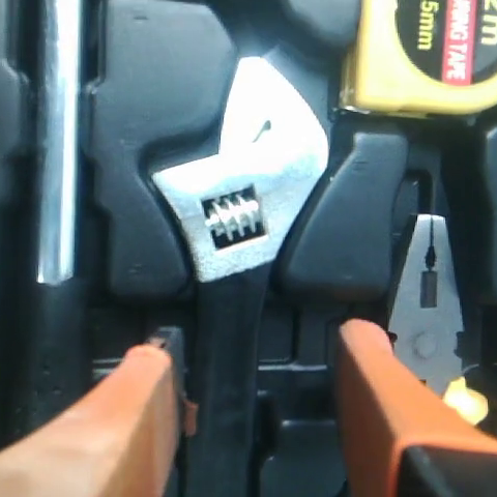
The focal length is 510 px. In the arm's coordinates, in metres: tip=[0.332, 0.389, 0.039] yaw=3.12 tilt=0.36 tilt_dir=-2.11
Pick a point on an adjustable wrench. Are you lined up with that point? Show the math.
Adjustable wrench: at (240, 207)
Going straight down, the gripper lands at: (243, 333)
Error right in the picture ≈ -0.002 m
Error up in the picture ≈ 0.036 m
Picture right, in the arm's axes = (cos(yaw), sin(yaw)) = (cos(3.12), sin(3.12)) = (-1.000, 0.022)
Picture up, in the arm's axes = (-sin(yaw), cos(yaw)) = (-0.022, -1.000)
Move = error right × picture right + error up × picture up = -0.002 × (-1.000, 0.022) + 0.036 × (-0.022, -1.000) = (0.001, -0.036) m
Goal = tip + move = (0.332, 0.389) + (0.001, -0.036) = (0.333, 0.353) m
Distance to move = √(0.001² + (-0.036)²) = 0.036 m
Lined up (within 0.02 m)? 0.036 ≥ 0.02, so no
